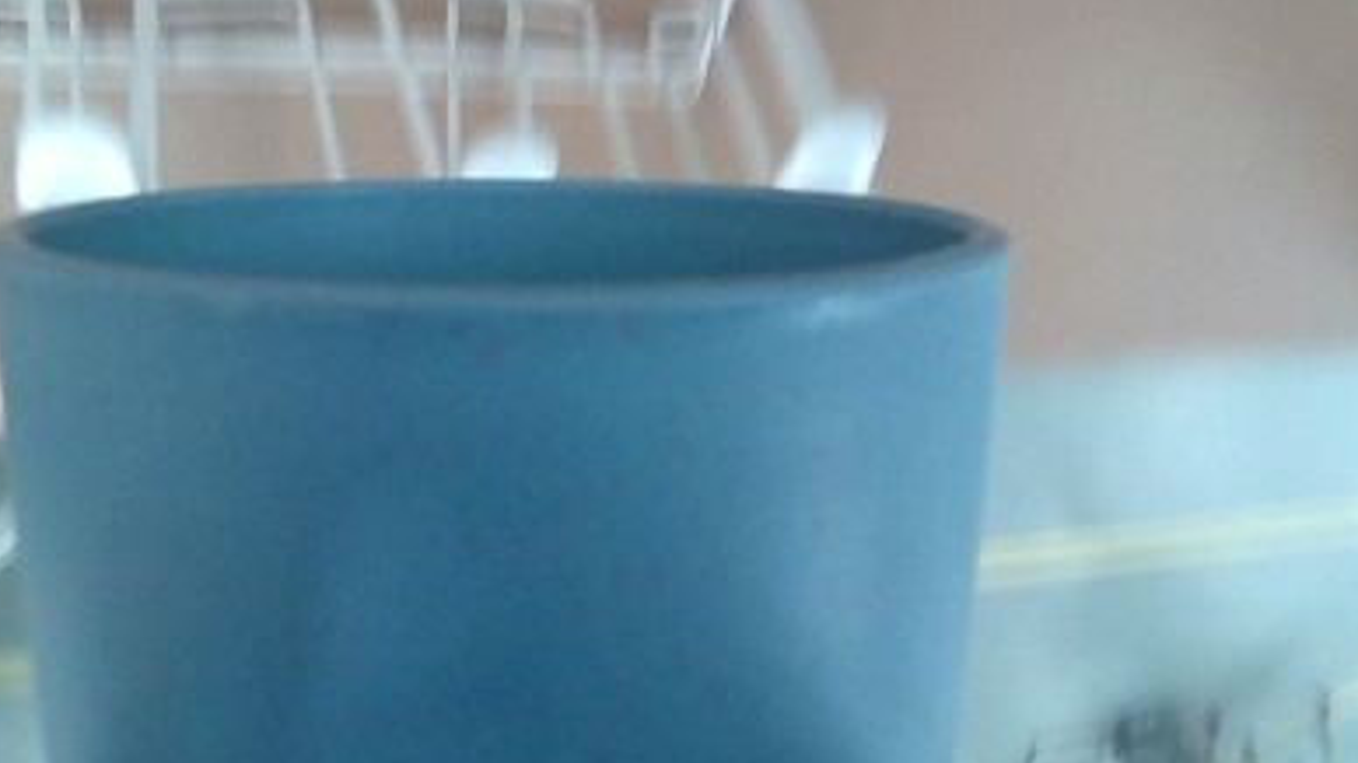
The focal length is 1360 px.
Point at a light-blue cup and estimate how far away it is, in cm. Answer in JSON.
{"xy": [495, 544], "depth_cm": 8.5}
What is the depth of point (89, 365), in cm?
8.5
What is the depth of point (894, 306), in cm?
8.7
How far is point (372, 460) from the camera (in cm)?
8.5
